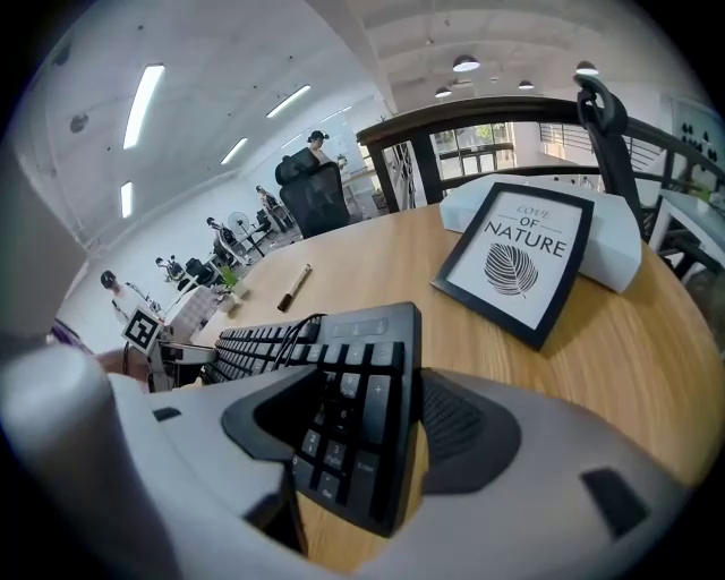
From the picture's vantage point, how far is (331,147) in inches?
156.93

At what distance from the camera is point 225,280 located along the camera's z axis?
17.34 inches

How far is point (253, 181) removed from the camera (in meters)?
4.500

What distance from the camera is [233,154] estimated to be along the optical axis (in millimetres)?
3622

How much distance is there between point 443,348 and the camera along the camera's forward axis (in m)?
0.170

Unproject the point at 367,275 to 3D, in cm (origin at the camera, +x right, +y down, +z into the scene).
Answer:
(-0.3, -1.5, 31.5)

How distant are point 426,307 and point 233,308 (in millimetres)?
566

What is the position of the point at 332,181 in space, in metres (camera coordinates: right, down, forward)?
(-0.271, -0.749, 1.120)

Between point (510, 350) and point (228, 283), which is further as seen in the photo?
point (228, 283)

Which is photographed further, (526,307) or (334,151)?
(334,151)

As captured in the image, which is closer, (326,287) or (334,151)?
(326,287)

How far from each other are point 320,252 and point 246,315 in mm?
271

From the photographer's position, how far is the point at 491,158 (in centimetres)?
462.6

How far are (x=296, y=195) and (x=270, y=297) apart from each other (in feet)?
3.521

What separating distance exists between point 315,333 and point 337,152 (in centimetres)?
552.3

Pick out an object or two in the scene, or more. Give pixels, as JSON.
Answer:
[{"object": "keyboard", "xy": [339, 351]}]

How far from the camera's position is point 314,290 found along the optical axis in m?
0.346

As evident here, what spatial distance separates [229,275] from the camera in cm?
44.9
